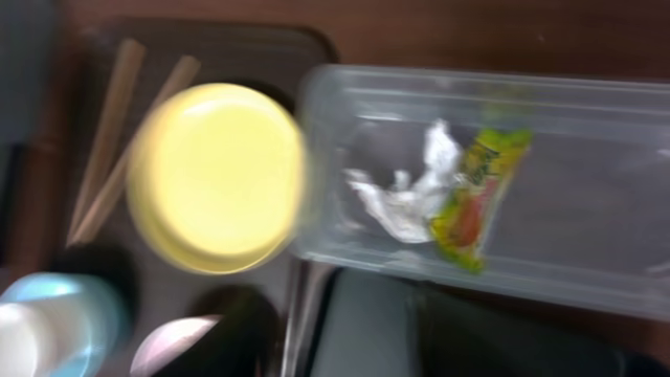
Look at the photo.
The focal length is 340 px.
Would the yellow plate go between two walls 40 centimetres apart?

yes

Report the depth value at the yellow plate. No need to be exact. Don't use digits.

thirty-five centimetres

